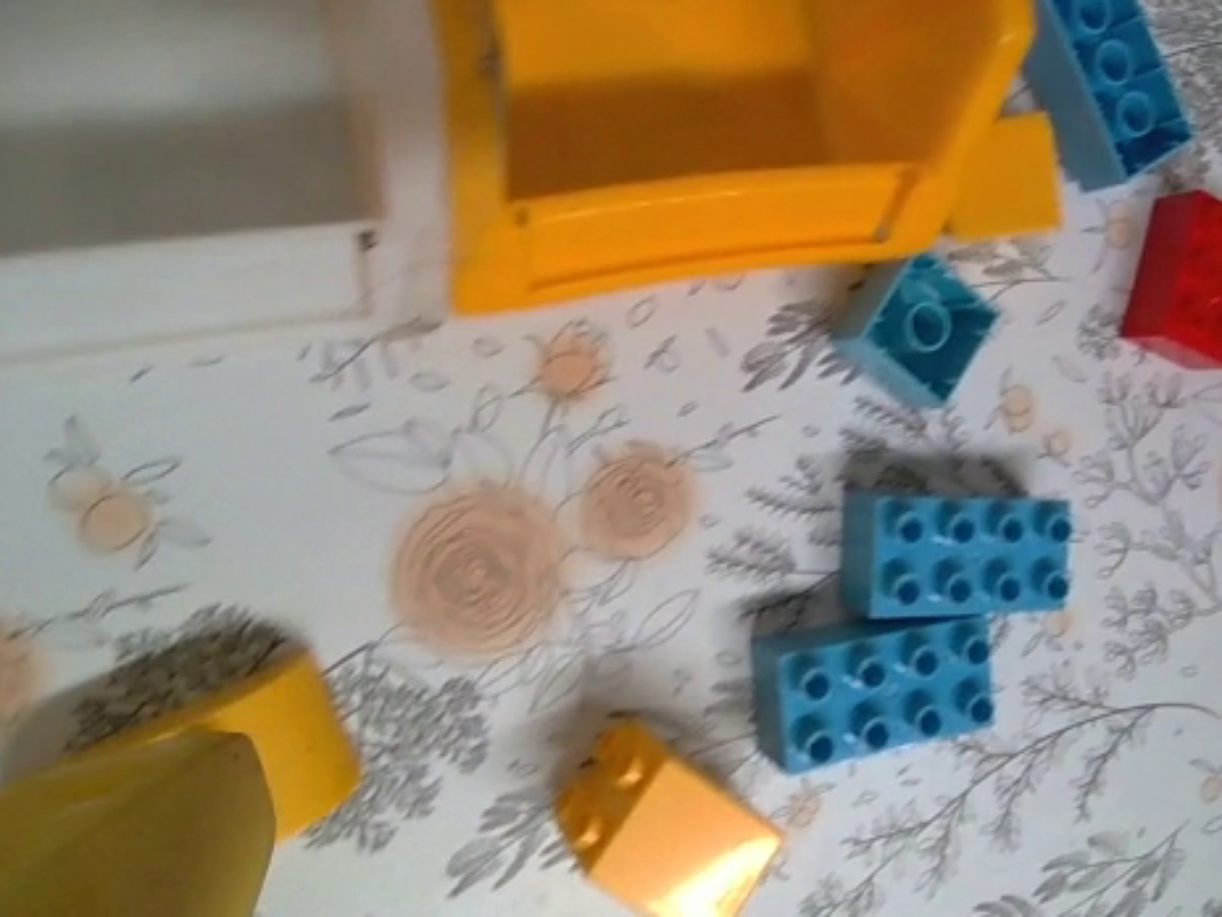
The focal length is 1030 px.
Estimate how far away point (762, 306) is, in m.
0.275
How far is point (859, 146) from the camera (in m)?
0.265
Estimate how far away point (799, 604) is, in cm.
28.0
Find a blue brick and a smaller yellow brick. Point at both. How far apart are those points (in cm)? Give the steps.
Blue brick: pixel (849, 691), depth ≈ 26.4 cm
Smaller yellow brick: pixel (662, 841), depth ≈ 23.2 cm
Gap in the image plane ≈ 5.2 cm
Depth gap = 26.4 − 23.2 = 3.2 cm
Total distance = √(gap in the image plane² + depth gap²) = √(5.2² + 3.2²) = 6.1 cm
